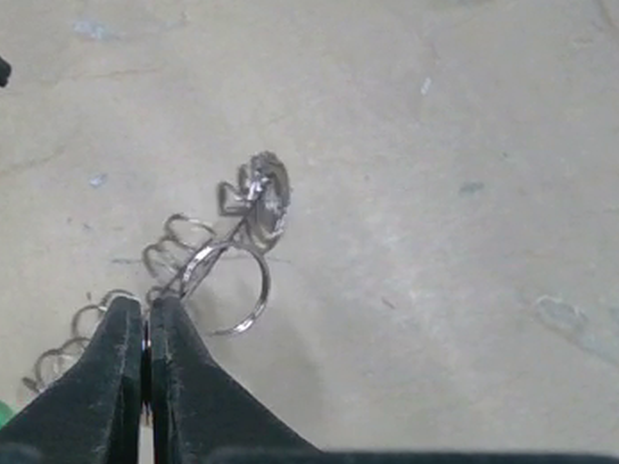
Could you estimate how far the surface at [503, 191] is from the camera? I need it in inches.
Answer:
~13.2 in.
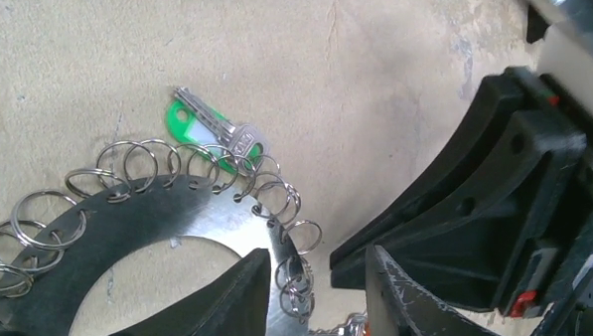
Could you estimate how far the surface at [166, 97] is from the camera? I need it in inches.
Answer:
~7.7 in.
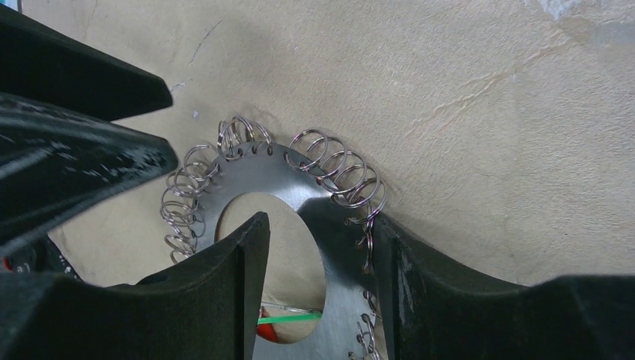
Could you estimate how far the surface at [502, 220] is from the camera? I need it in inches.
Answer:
~5.0 in.
